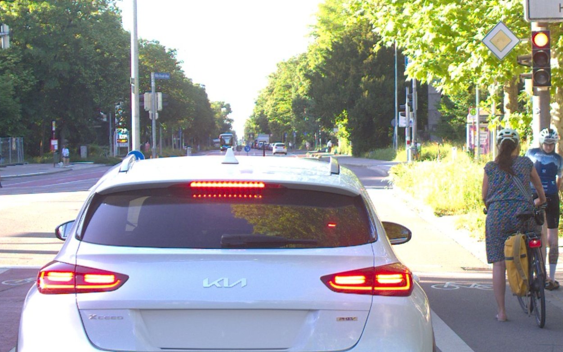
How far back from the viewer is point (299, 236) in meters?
6.21

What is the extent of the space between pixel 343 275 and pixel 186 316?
2.15ft

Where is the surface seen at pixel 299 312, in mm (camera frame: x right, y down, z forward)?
(72, 536, 6096)

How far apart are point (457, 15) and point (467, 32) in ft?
2.39

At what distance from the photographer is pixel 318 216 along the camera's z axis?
21.5 feet

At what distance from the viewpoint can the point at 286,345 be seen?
6110 mm

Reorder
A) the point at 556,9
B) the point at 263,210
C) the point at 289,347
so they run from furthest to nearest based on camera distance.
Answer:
the point at 556,9, the point at 263,210, the point at 289,347

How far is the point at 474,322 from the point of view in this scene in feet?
44.9

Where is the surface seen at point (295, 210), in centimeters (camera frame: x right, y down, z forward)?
(6, 15, 653)

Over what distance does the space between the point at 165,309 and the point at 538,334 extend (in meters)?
7.34

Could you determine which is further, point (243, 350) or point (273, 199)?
point (273, 199)

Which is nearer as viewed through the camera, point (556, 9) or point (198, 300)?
point (198, 300)

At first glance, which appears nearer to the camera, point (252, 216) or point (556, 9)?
point (252, 216)

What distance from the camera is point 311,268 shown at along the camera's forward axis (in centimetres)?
614

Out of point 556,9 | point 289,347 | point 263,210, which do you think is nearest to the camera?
point 289,347

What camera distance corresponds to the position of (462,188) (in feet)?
110

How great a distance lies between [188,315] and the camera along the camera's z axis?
6.11 metres

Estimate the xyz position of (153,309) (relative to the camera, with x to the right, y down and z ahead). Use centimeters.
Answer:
(-51, 53, 613)

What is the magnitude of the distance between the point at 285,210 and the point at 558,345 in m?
6.30

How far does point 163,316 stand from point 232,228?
44cm

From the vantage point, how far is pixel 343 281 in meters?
6.23

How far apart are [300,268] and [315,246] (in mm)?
182

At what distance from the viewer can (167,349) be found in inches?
234
